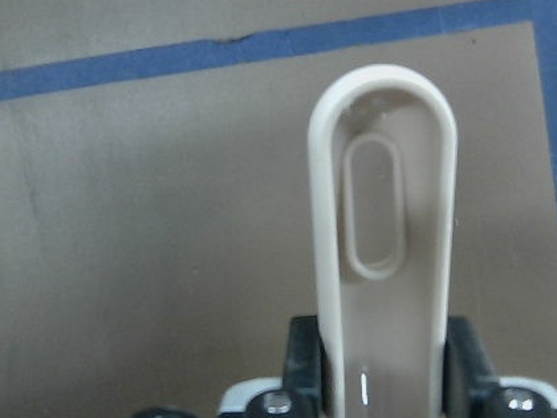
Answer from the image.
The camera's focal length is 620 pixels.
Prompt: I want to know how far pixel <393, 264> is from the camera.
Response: About 5.9 inches

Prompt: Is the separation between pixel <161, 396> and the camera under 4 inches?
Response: No

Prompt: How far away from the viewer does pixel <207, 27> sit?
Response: About 8.6 inches

